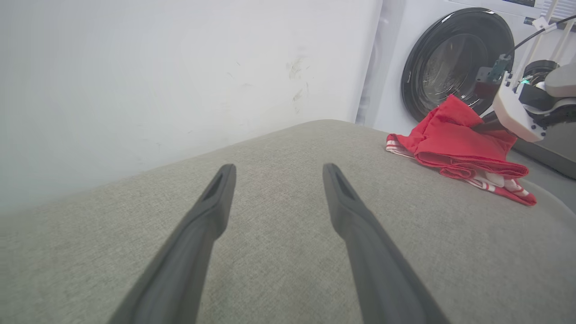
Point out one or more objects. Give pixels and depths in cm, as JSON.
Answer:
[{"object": "garment", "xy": [455, 144], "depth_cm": 33.2}]

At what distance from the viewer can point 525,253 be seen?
21.4cm

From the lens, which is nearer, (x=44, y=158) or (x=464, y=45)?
(x=44, y=158)

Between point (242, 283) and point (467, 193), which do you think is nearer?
point (242, 283)

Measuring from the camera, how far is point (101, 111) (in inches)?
14.16

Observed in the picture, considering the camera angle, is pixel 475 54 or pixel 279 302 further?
pixel 475 54

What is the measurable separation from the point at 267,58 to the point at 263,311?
0.581 m

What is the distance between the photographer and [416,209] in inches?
9.71

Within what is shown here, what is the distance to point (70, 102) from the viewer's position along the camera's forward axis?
326mm

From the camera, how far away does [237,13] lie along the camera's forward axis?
48.7cm

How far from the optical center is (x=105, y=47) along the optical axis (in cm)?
33.7

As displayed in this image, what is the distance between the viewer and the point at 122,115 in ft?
1.265

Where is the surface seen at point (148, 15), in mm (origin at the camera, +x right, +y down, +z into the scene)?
(-239, -237, 366)

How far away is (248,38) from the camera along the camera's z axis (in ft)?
1.738

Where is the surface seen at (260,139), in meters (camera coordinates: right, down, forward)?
(-0.050, -0.026, 0.401)

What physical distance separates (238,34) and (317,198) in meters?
0.443

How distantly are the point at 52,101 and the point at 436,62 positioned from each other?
3.455ft

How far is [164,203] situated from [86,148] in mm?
262
